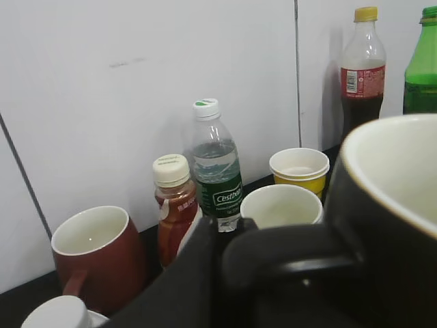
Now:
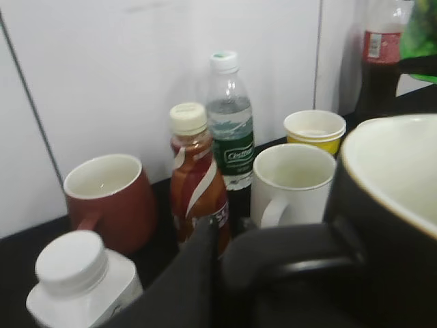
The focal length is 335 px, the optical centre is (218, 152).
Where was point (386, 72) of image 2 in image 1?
[366, 105]
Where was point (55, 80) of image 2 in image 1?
[41, 137]
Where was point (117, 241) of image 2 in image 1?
[105, 299]
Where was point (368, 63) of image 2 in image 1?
[347, 98]
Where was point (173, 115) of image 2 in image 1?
[156, 168]
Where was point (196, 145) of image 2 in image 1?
[180, 196]
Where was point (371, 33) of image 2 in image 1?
[347, 70]
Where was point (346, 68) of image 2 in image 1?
[327, 103]
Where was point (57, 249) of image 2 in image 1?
[40, 318]
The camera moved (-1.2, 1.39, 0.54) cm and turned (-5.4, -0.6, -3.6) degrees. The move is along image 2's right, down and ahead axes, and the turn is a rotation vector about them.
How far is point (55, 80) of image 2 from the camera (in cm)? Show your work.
Match in image 1: (41, 137)
Lens distortion: small
With the camera's turn undone = (41, 137) rotated by (5.4, 0.6, 3.6) degrees = (46, 94)
Shift in y = 94 - 80 = 14 px
Pixels from centre = 94 - 152 = -58 px
Depth = (focal length × move down - pixels from centre × move ahead) / shift = (335 × 1.39 - (-58) × 0.54) / 14 = (465.65 - (-31.32)) / 14 = 496.97 / 14 = 35.5 cm
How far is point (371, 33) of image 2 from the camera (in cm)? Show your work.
Match in image 1: (347, 70)
Lens distortion: small
With the camera's turn undone = (347, 70) rotated by (5.4, 0.6, 3.6) degrees = (361, 44)
Shift in y = 44 - 33 = 11 px
Pixels from centre = 44 - 152 = -108 px
Depth = (focal length × move down - pixels from centre × move ahead) / shift = (335 × 1.39 - (-108) × 0.54) / 11 = (465.65 - (-58.32)) / 11 = 523.97 / 11 = 47.6 cm
